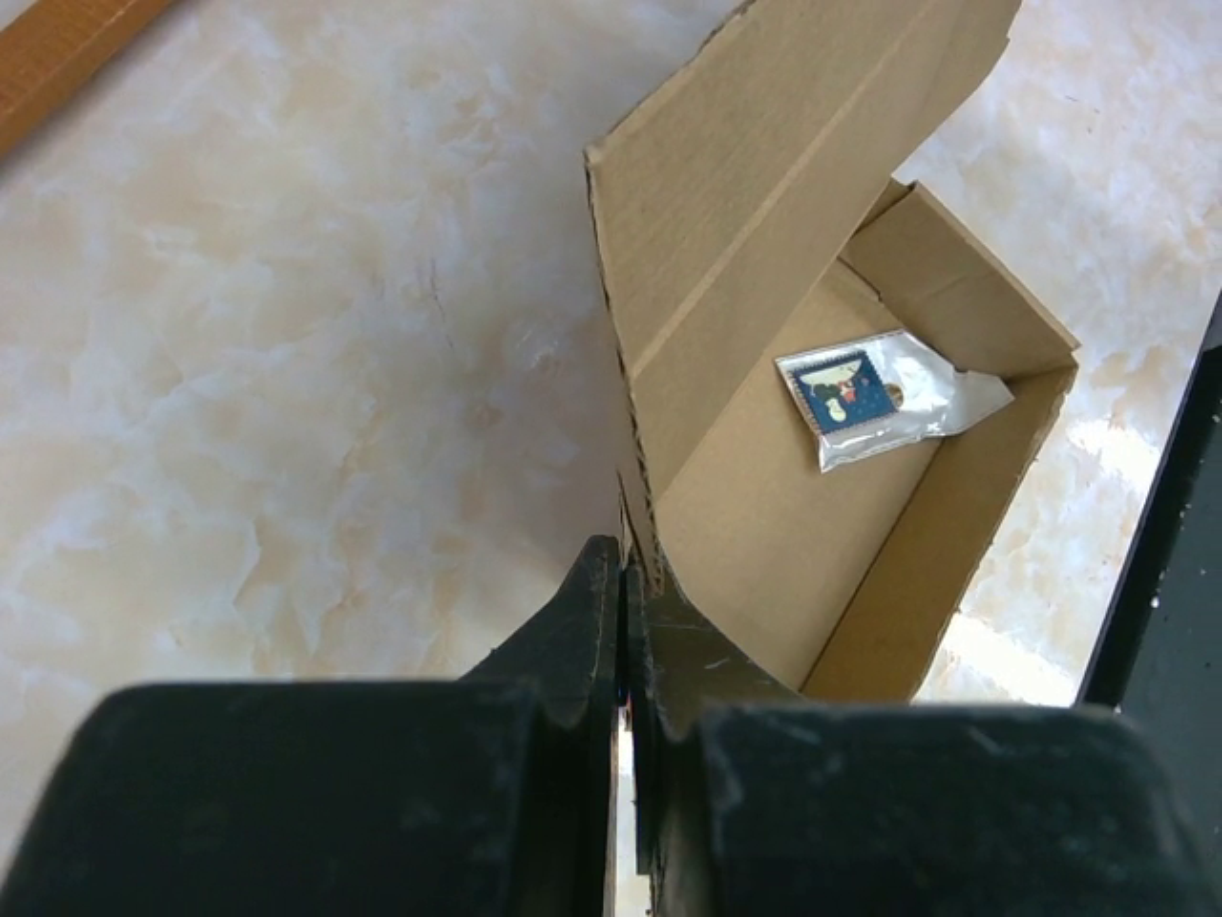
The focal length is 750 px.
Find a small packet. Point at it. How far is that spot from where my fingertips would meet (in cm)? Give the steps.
Where the fingertips would meet: at (625, 556), depth ≈ 14.9 cm
Small packet: at (871, 396), depth ≈ 30.2 cm
Forward = object depth - fingertip depth = 30.2 - 14.9 = 15.3 cm
Right of the fingertips ≈ 10.1 cm
Down from the fingertips ≈ -4.5 cm
Distance = sqrt(forward^2 + right^2 + down^2) = sqrt(15.3^2 + 10.1^2 + (-4.5)^2) = 18.9 cm
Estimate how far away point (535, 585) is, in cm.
25.8
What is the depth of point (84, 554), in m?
0.221
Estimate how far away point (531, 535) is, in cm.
26.0
